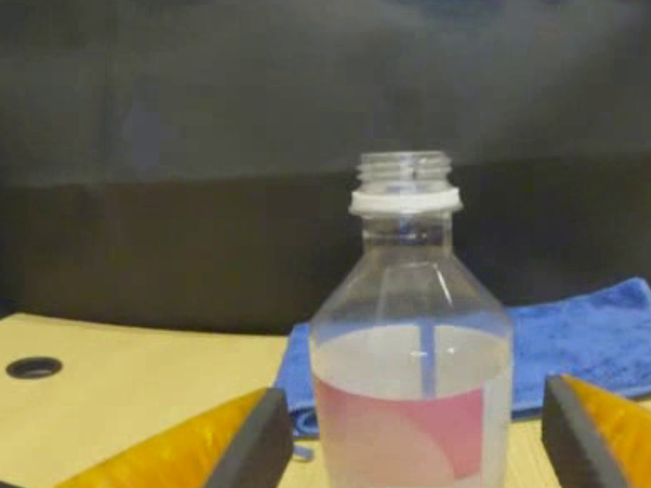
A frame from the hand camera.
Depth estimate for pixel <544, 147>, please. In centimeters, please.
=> 45.6
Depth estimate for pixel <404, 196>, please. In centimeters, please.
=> 15.0
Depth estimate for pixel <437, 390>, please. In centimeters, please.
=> 14.2
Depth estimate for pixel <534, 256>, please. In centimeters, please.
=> 48.7
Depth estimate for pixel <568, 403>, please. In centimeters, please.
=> 12.8
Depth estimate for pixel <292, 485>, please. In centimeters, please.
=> 30.5
